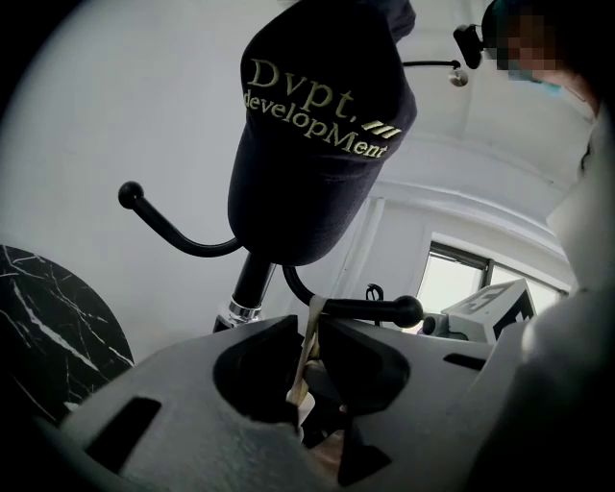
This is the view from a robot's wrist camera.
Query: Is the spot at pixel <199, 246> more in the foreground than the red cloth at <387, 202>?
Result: This image doesn't seem to have a red cloth in it.
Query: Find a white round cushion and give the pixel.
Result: I can't spot any white round cushion.
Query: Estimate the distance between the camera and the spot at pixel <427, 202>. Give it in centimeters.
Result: 115.1 centimetres
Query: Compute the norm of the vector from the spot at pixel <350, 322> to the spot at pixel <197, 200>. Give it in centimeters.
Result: 72.9 centimetres
